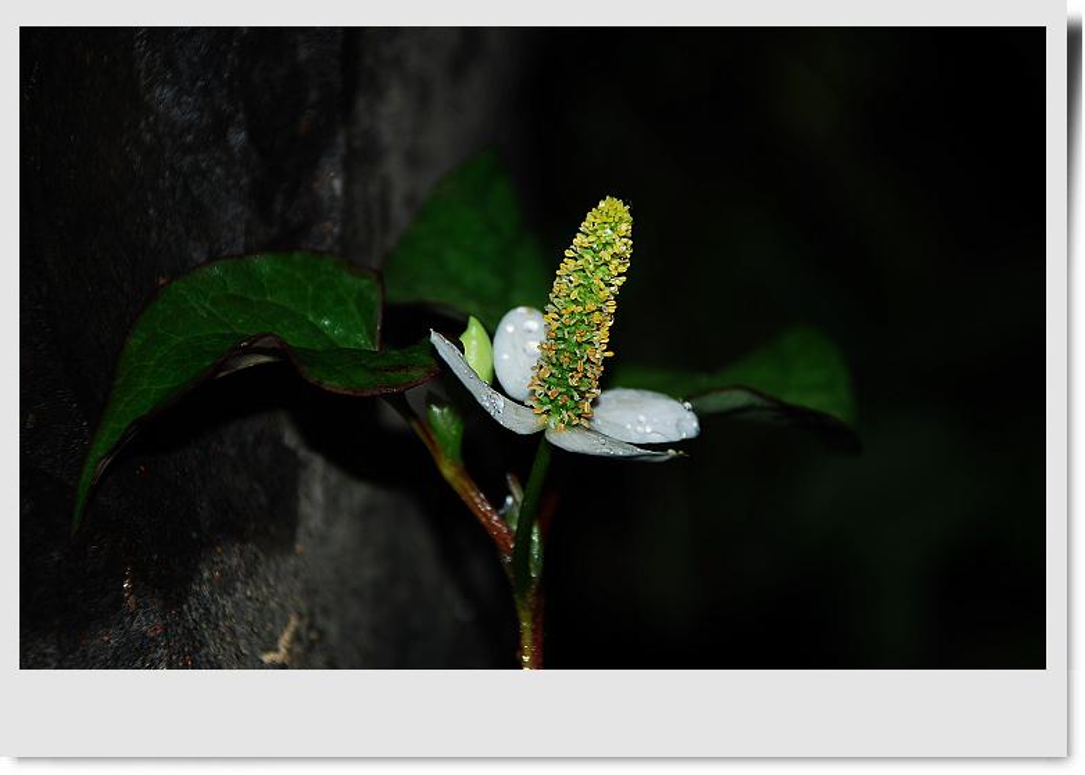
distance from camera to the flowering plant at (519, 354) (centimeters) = 16.3
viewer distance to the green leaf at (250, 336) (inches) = 5.7
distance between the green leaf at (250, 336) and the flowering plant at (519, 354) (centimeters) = 3.1
